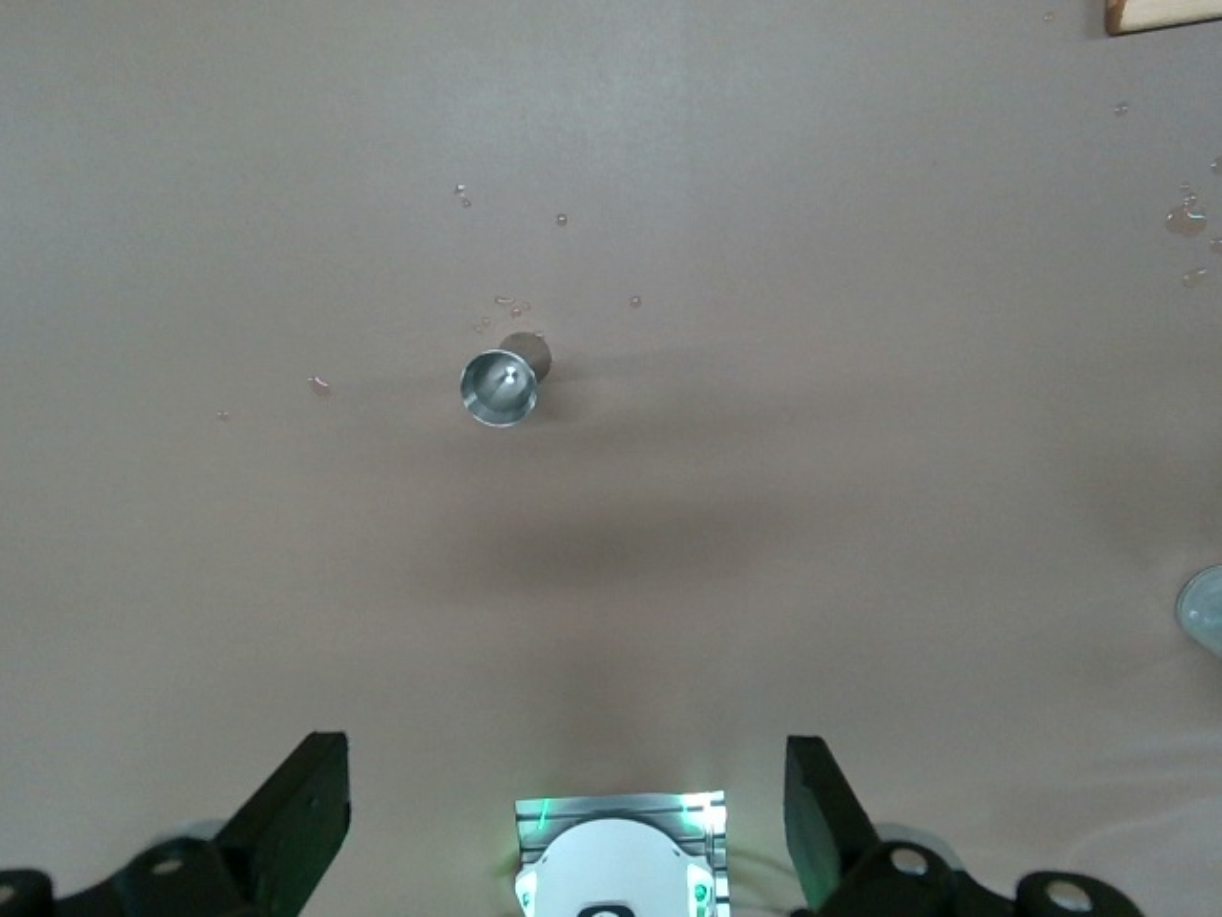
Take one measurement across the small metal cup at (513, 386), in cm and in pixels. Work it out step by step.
Actual size ~ 4.5 cm
Opposite edges: (490, 350), (529, 411)
Apparent size = sqrt((529 - 490)**2 + (411 - 350)**2) = 72 px
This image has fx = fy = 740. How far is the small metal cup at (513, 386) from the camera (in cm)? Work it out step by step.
Distance = focal length * actual size / apparent size = 740 * 4.5 / 72 = 46.2 cm
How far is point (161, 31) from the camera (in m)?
0.500
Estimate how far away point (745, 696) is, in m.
0.651
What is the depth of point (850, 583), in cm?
61.8
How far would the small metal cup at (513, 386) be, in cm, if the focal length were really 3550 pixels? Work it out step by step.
Distance = focal length * actual size / apparent size = 3550 * 4.5 / 72 = 221.9 cm
